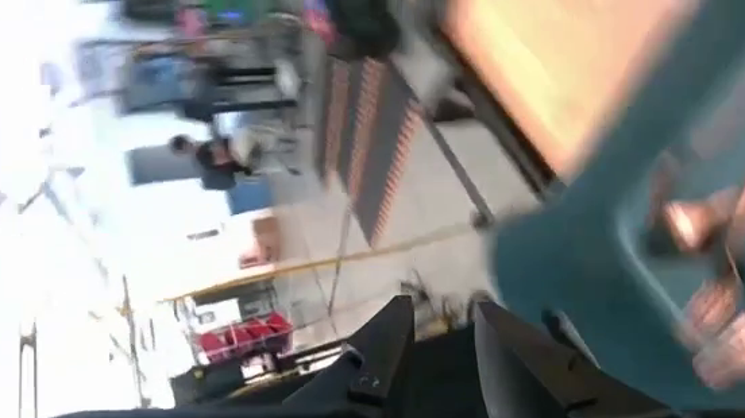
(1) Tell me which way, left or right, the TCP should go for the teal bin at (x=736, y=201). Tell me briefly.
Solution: To reach the teal bin at (x=736, y=201), the hand has to go right.
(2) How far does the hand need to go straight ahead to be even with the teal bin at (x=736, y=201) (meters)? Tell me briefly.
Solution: The axial distance from the jaws to the teal bin at (x=736, y=201) is 0.169 m.
